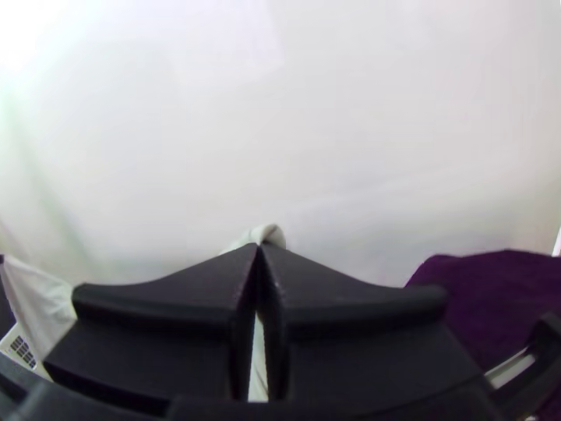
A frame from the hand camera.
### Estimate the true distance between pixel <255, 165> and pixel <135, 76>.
26.6 centimeters

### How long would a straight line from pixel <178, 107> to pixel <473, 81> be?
48.6 centimeters

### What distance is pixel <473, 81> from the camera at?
30.2 centimeters

